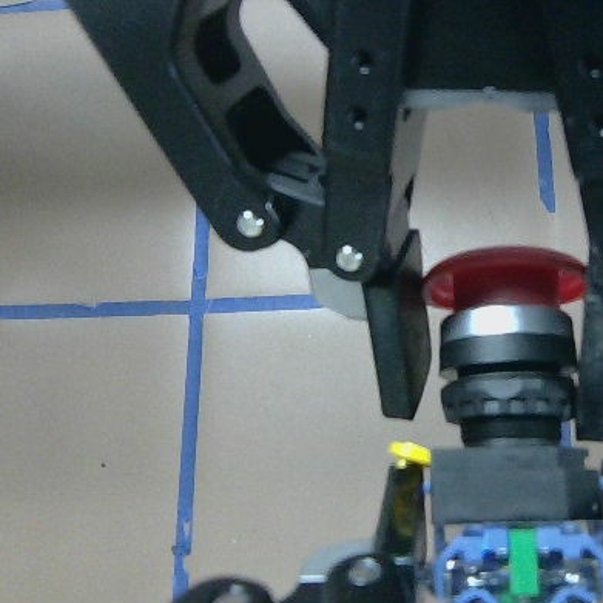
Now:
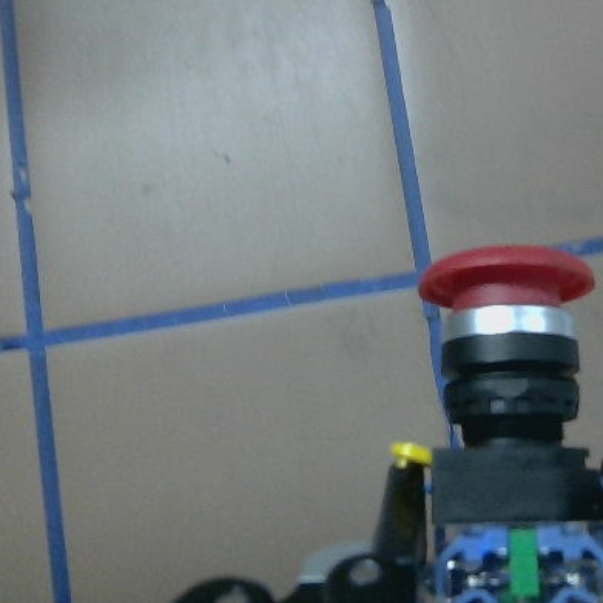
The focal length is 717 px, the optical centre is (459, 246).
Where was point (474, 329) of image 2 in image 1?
moved
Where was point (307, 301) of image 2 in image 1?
out of view
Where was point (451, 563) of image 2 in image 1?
moved
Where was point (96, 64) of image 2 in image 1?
[275, 483]
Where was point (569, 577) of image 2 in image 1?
moved
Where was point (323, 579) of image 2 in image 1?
on the gripper
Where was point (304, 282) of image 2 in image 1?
out of view
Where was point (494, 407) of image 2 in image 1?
moved
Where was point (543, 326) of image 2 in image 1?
moved
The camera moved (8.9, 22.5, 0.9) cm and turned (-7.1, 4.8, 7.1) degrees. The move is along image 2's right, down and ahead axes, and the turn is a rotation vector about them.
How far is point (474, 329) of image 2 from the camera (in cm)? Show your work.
Same point in image 1: it moved, so can't triangulate
Depth by eye ~ 14.7 cm
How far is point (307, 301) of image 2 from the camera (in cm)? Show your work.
Same point in image 1: out of view, so can't triangulate
Depth by eye ~ 43.0 cm
